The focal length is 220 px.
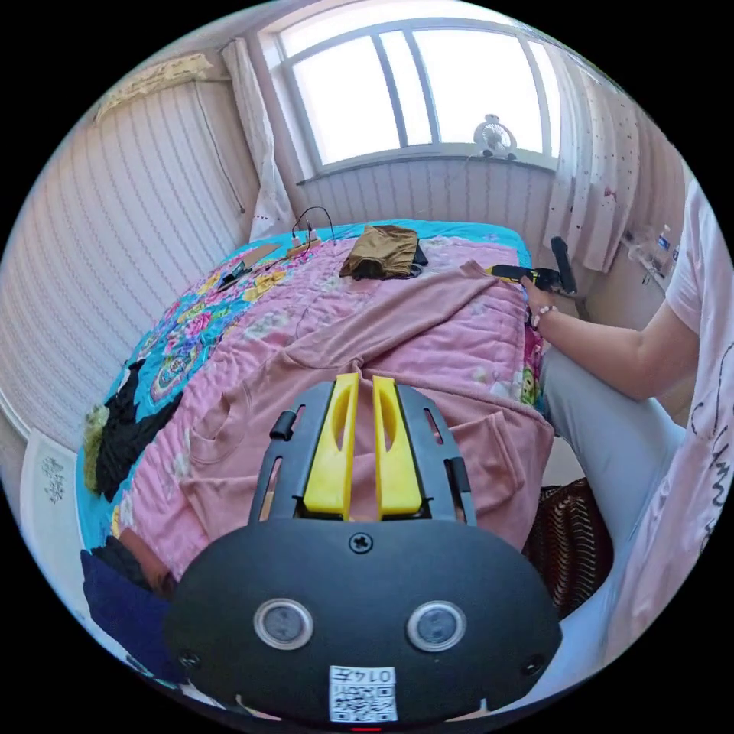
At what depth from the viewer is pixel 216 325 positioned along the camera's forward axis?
716mm

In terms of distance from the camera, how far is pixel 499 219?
1.062 metres

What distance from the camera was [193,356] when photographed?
2.067 feet

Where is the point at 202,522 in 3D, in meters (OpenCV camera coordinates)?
(-0.310, 0.274, 0.268)

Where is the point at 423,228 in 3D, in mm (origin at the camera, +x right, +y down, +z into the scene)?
(251, -664, 830)

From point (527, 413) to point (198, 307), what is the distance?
4.503ft

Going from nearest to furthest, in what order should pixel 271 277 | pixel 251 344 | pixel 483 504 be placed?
pixel 483 504 → pixel 251 344 → pixel 271 277

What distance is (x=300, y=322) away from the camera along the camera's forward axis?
1.826ft

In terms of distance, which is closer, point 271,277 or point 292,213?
point 271,277

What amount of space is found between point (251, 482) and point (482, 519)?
14.39 inches

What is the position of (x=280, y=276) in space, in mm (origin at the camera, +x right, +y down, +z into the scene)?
(-383, -424, 831)

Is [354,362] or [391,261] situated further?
[391,261]

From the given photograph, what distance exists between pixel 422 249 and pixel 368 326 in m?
0.444

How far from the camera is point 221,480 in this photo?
1.024 feet

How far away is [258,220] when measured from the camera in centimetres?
136.7

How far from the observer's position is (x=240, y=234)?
1439mm

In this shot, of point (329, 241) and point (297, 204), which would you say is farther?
point (297, 204)

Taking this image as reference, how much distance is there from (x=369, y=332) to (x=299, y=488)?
0.442 meters

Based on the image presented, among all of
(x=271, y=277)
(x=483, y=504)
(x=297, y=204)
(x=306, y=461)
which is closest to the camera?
(x=306, y=461)

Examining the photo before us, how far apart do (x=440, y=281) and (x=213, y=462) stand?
2.310 feet

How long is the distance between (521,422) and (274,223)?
82.52 inches

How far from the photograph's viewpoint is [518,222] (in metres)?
1.013

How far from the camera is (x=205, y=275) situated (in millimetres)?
1248
